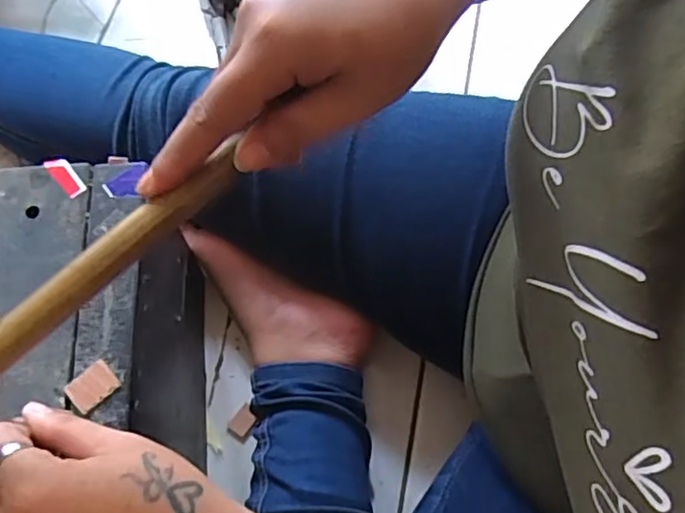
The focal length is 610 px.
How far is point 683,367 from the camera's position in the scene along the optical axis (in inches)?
7.09

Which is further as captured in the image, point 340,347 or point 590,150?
point 340,347

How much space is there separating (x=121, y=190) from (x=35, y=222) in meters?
0.052

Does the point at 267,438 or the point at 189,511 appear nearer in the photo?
the point at 189,511

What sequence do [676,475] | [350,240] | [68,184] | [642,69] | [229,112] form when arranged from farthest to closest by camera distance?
[350,240] > [68,184] > [229,112] > [642,69] > [676,475]

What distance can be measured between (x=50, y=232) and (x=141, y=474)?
173 mm

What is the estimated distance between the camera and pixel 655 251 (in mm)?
188

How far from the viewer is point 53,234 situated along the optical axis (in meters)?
0.355

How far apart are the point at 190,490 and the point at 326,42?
0.187 metres

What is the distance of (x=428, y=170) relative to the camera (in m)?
0.432

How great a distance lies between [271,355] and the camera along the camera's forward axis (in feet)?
1.610

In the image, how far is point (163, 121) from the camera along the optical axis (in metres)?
0.479

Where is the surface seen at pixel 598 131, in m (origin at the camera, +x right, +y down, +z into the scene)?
(0.087, -0.043, 0.207)

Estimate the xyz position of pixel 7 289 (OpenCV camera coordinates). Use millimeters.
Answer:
(-190, 19, 344)

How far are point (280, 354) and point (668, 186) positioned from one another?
35.1 cm

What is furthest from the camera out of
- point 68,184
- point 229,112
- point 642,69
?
point 68,184

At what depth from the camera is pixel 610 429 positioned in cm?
19.7

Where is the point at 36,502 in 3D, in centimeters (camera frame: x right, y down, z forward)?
(-11.6, 9.4, 23.0)

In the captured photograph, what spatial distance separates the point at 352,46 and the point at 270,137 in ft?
0.154

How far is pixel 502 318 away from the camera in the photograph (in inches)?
14.24

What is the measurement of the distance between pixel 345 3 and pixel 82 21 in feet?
1.850

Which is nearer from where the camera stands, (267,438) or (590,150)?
(590,150)

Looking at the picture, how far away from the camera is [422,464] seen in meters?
0.515
